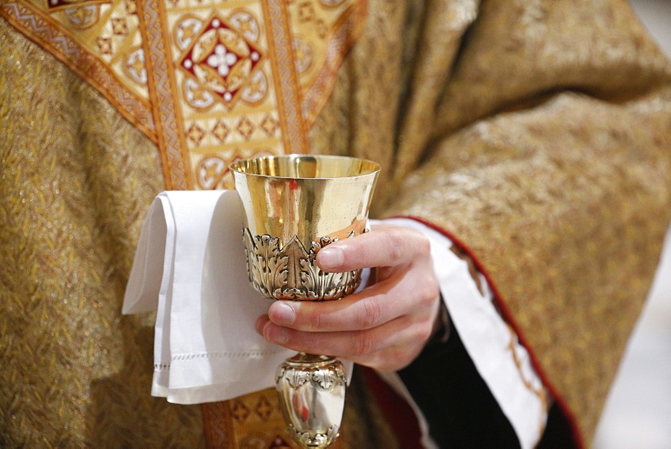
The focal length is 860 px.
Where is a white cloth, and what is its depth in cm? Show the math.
Position in the image: (200, 299)
Opposite edges: (176, 192), (221, 400)
Span in pixels = sqrt((221 - 176)**2 + (400 - 192)**2) = 213 px
True span ~ 13.5 cm
Distance = focal length * true span / span in pixels = 860 * 13.5 / 213 = 54.5 cm
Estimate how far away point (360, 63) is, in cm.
70.4
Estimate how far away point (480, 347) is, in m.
0.671
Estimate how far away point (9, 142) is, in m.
0.592
